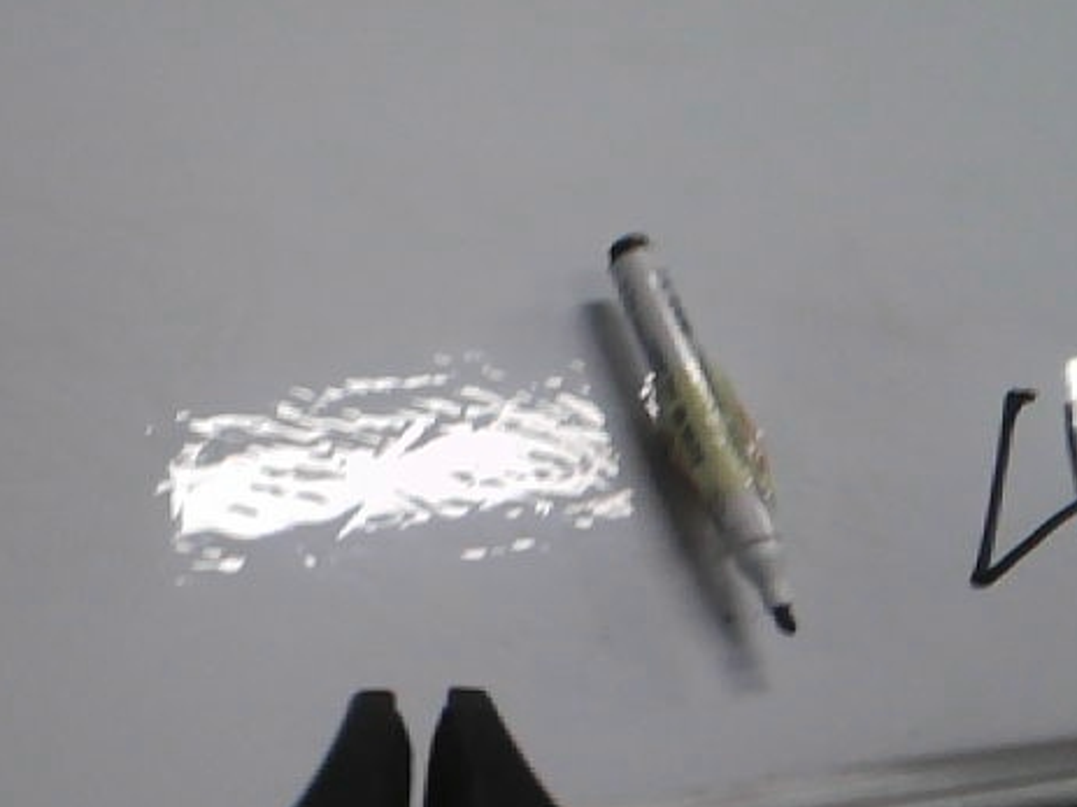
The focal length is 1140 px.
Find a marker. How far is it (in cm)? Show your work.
Location: (710, 436)
Edge pixels: (610, 263), (785, 570)
Apparent size = sqrt((785 - 610)^2 + (570 - 263)^2) = 353 px
True size ≈ 10.6 cm
Depth = focal length * true size / apparent size = 1140 * 10.6 / 353 = 34.2 cm
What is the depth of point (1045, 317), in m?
0.383
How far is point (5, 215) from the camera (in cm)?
32.2
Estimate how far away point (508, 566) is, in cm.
30.1
